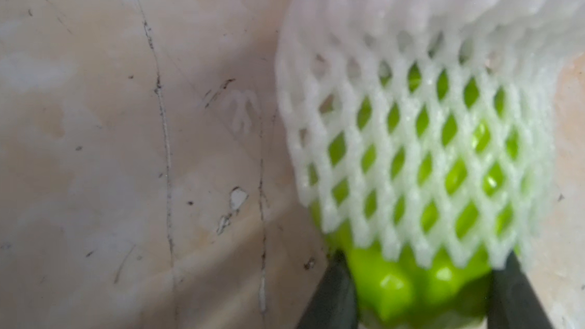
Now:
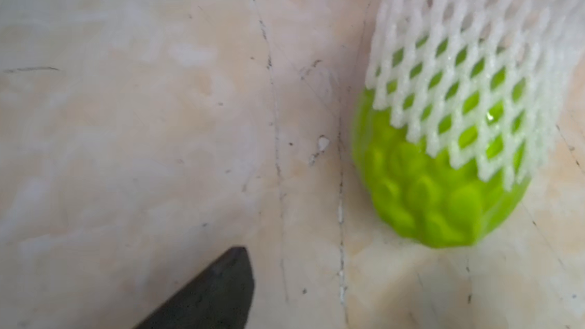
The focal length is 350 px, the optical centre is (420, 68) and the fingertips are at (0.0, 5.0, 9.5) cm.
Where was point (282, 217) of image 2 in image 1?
[177, 316]
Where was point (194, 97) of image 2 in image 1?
[34, 140]
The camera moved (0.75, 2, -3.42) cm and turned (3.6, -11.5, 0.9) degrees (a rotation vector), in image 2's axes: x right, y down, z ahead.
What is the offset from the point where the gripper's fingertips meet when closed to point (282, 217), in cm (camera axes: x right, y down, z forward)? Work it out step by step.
In image 1: (177, 316)
Lens distortion: small
Corrected for the turn = (177, 316) rotated by (-3.6, 11.5, -0.9) degrees = (265, 324)
Disparity in y = 324 - 217 = 107 px
Pixels from centre = 324 - 68 = 256 px
Depth = (focal length * move down - pixels from centre * move ahead) / disparity = (350 * 2 - 256 * (-3.42)) / 107 = (700 - (-875.52)) / 107 = 1575.52 / 107 = 14.7 cm
Right of the camera ~ -5.8 cm
Down from the camera ~ 5.9 cm
From the fingertips = (right, down, depth) - fingertips = (-5.8, 5.9, 14.7) - (0.0, 5.0, 9.5) = (-5.8, 0.9, 5.2) cm
Between the fingers? no
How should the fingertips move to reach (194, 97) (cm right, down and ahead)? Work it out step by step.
In image 1: (34, 140)
Lens distortion: small
Corrected for the turn = (34, 140) rotated by (-3.6, 11.5, -0.9) degrees = (160, 154)
Disparity in y = 154 - 97 = 57 px
Pixels from centre = 154 - 68 = 86 px
Depth = (focal length * move down - pixels from centre * move ahead) / disparity = (350 * 2 - 86 * (-3.42)) / 57 = (700 - (-294.12)) / 57 = 994.12 / 57 = 17.4 cm
Right of the camera = (x - centre x) * depth / focal length = (194 - 420) * 17.4 / 350 = -11.2 cm
Down from the camera = (y - centre y) * depth / focal length = (97 - 68) * 17.4 / 350 = 1.4 cm
From the fingertips = (right, down, depth) - fingertips = (-11.2, 1.4, 17.4) - (0.0, 5.0, 9.5) = (-11.2, -3.6, 7.9) cm
Between the fingers? no
